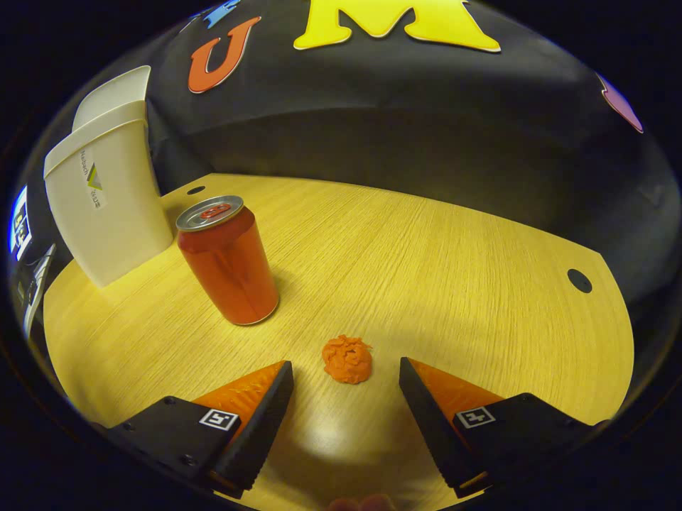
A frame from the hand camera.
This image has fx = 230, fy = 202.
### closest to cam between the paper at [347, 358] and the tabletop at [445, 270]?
Pretty sure it's the paper.

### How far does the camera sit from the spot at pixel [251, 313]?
Somewhere near 17.4 cm.

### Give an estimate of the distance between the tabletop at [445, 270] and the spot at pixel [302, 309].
About 16.1 cm apart.

